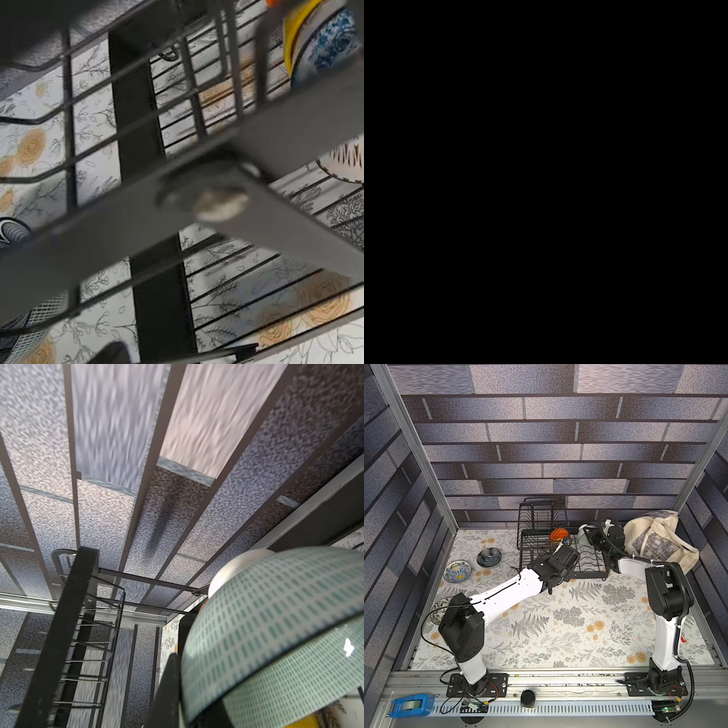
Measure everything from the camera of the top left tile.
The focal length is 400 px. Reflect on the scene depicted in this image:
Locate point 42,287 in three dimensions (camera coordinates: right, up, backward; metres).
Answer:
(-0.021, -0.016, -0.082)

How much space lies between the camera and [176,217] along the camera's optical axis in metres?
0.07

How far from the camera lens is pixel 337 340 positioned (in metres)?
0.27

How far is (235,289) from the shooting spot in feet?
1.06

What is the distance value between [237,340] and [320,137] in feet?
0.91

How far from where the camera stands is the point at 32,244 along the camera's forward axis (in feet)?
0.23

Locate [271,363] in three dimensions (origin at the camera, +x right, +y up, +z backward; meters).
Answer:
(0.063, -0.117, -0.293)

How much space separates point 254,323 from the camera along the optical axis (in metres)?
0.31

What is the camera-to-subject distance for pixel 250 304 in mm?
312

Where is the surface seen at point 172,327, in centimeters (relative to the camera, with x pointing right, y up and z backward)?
(-0.2, -8.8, -29.7)

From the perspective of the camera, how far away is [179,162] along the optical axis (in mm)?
59

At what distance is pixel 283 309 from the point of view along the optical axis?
295 millimetres

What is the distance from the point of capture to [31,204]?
488 millimetres

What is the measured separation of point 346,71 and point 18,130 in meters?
0.53
